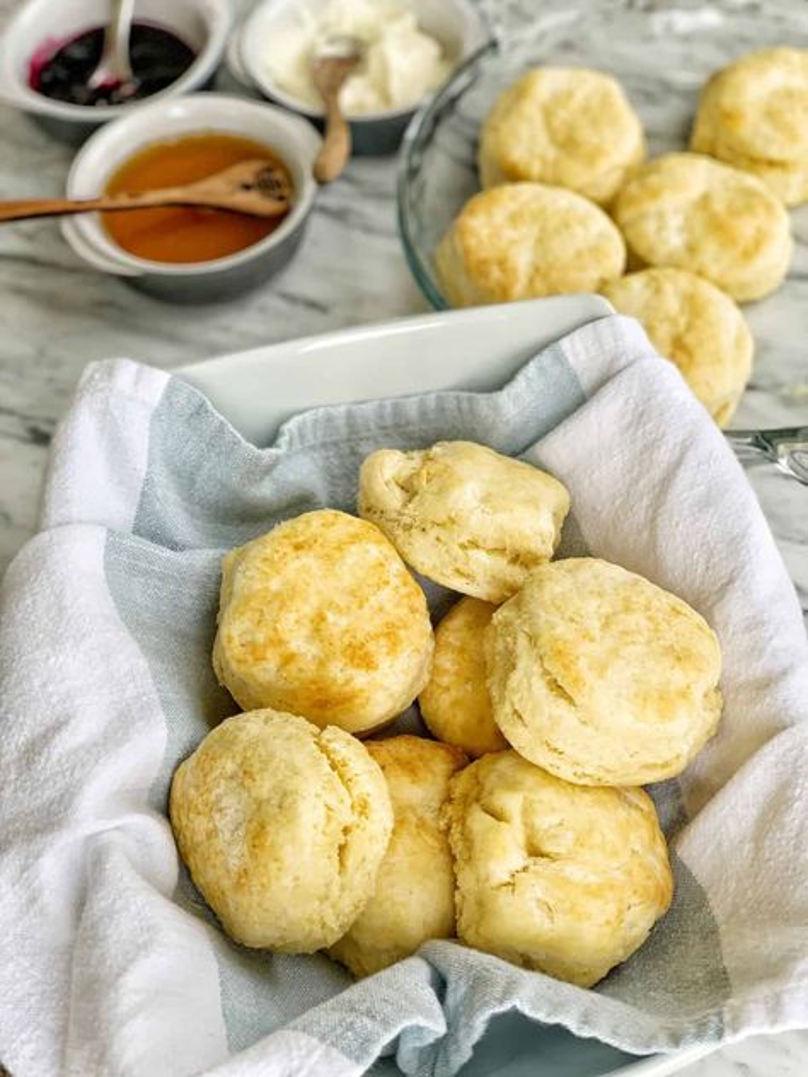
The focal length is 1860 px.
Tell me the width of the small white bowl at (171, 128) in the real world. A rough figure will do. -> 4 in
